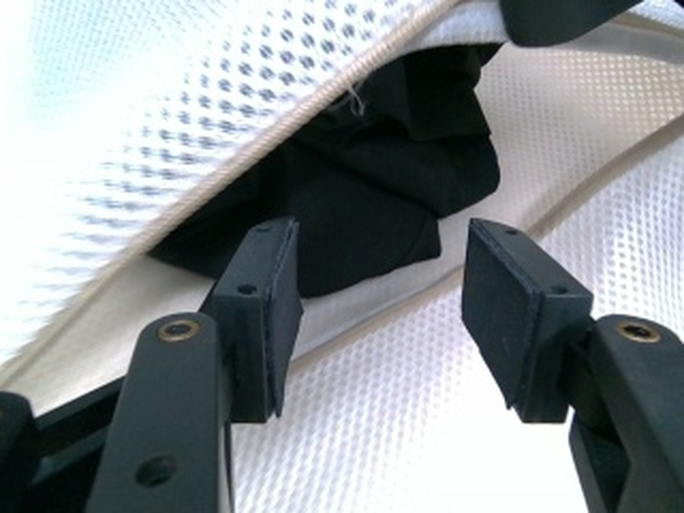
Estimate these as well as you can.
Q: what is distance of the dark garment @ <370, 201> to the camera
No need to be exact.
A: Roughly 184 mm
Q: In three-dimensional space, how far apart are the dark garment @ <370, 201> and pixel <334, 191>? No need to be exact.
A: Roughly 15 mm
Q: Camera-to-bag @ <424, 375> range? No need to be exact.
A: Roughly 170 mm
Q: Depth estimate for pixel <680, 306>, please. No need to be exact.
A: Roughly 181 mm
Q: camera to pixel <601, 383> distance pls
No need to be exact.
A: Roughly 64 mm
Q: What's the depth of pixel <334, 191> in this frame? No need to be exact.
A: Roughly 183 mm
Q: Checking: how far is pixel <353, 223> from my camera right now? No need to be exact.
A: Roughly 182 mm
